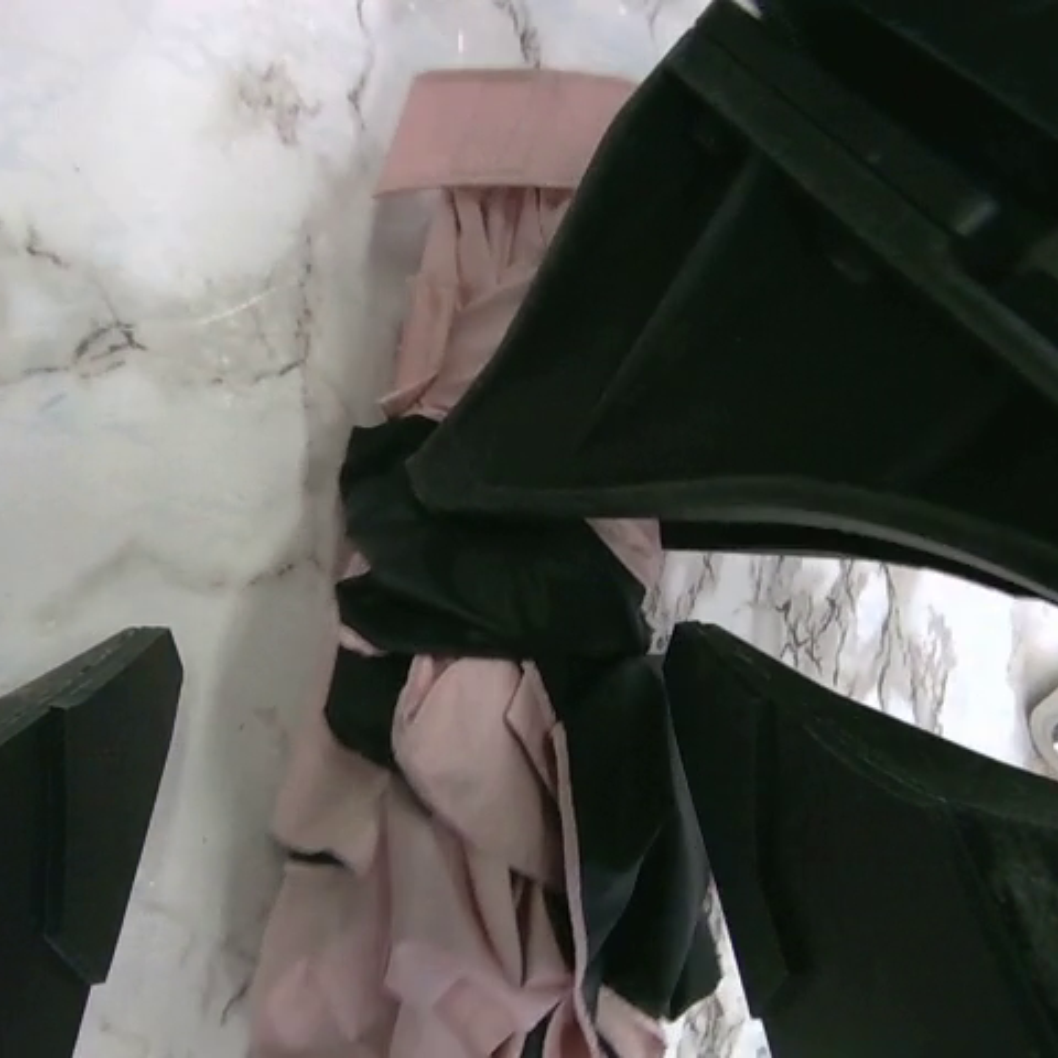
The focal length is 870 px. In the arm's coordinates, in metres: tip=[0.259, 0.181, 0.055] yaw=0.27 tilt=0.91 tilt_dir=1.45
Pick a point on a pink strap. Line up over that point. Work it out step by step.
Pink strap: at (477, 126)
Spot straight below the gripper: (420, 648)
Gap right in the picture ≈ 0.022 m
Gap up in the picture ≈ 0.099 m
Picture right, in the arm's axes = (cos(yaw), sin(yaw)) = (cos(0.27), sin(0.27)) = (0.964, 0.267)
Picture up, in the arm's axes = (-sin(yaw), cos(yaw)) = (-0.267, 0.964)
Move = gap right × picture right + gap up × picture up = 0.022 × (0.964, 0.267) + 0.099 × (-0.267, 0.964) = (-0.005, 0.101) m
New position = tip + move = (0.259, 0.181) + (-0.005, 0.101) = (0.254, 0.282) m
Length of the move = √((-0.005)² + 0.101²) = 0.101 m
Lined up before the move (within 0.02 m)? 0.101 ≥ 0.02, so no
